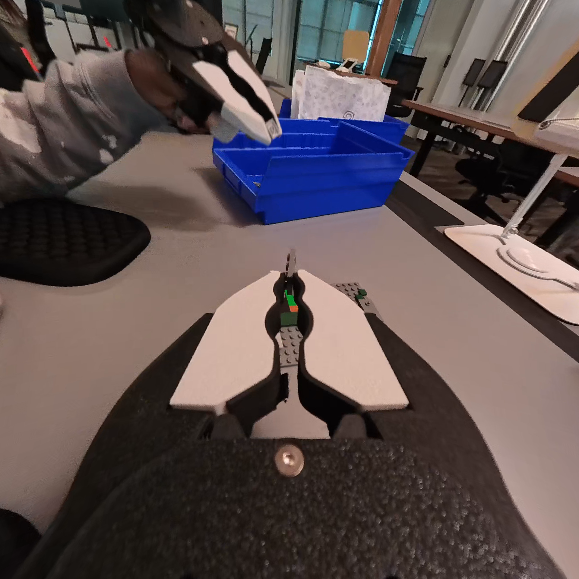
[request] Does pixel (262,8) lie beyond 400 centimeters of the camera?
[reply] yes
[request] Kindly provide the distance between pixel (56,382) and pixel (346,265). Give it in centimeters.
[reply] Looks like 30.8 centimeters.
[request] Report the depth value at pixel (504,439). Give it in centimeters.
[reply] The camera is 19.3 centimeters from pixel (504,439).
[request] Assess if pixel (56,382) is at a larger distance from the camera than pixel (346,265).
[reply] no
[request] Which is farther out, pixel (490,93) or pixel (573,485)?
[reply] Pixel (490,93) is deeper.
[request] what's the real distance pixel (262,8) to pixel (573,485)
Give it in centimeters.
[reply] approx 758.0 centimeters
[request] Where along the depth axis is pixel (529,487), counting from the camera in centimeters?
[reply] About 17.1 centimeters.
